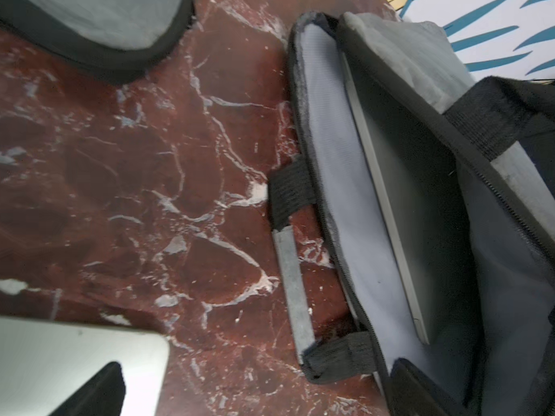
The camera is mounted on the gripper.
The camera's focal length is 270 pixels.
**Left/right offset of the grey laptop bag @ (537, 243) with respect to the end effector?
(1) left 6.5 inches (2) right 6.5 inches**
(2) right 6.5 inches

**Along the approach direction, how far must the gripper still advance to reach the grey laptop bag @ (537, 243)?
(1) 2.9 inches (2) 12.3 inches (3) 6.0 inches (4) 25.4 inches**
(1) 2.9 inches

